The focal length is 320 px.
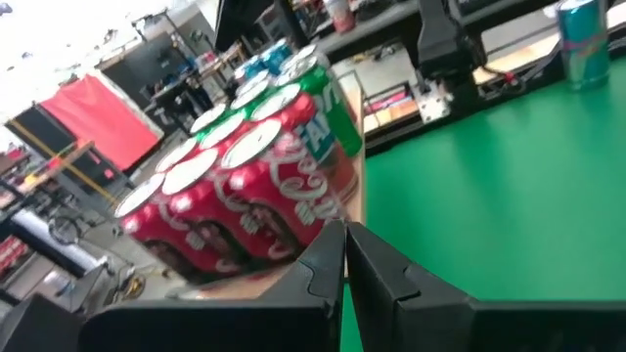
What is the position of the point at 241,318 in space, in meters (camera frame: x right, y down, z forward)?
(-0.008, 0.015, 0.035)

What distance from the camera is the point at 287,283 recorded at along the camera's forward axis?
0.06 metres

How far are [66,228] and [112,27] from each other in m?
3.15

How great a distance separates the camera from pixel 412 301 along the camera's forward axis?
5.7 cm

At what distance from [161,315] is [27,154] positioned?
5577mm

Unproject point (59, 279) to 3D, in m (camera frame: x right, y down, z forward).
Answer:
(-2.359, 0.923, 2.878)

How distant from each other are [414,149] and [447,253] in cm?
25.5

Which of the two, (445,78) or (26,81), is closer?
(445,78)

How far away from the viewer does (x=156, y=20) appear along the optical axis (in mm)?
4585

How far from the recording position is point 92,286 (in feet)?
9.10

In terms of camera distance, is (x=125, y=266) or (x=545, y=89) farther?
(x=125, y=266)

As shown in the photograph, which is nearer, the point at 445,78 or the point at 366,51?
the point at 445,78

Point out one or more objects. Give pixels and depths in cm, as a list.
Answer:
- lone can (585,44): 44.1 cm
- red cans (245,196): 23.5 cm

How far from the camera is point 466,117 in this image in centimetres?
58.9

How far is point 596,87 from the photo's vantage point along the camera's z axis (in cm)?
47.4

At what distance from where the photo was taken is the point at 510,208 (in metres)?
0.40

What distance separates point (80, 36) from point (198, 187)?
5.70 m

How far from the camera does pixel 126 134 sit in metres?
4.76
